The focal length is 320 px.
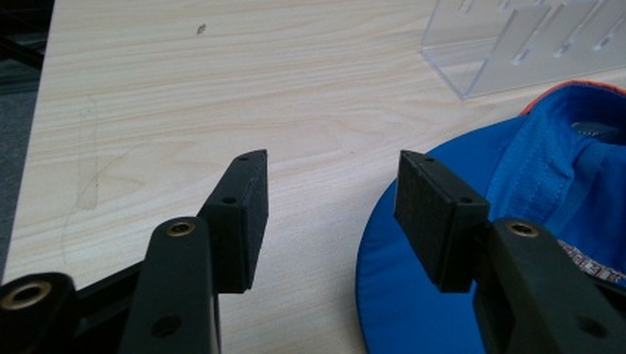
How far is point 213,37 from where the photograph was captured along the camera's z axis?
26.3 cm

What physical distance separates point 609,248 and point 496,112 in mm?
113

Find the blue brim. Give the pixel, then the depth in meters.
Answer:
[412, 294], 0.137 meters

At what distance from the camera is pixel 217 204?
3.06 inches

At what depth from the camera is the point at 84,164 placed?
0.595 ft

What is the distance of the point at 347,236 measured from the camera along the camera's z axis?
6.58 inches

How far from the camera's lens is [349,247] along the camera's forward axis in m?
0.164

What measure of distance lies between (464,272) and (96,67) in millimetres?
268

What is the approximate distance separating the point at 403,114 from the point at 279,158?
95 millimetres

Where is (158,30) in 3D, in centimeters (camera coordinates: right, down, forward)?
(-12.8, -12.2, 26.3)

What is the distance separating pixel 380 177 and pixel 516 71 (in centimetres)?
13.7

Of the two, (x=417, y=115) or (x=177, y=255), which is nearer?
(x=177, y=255)

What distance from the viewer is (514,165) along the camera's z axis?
0.525ft

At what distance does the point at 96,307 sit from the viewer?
66 millimetres

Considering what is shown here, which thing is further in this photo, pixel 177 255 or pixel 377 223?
pixel 377 223

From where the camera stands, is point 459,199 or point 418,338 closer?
point 459,199

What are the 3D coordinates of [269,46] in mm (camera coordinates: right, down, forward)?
(-36, -107, 260)

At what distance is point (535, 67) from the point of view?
23.3 cm
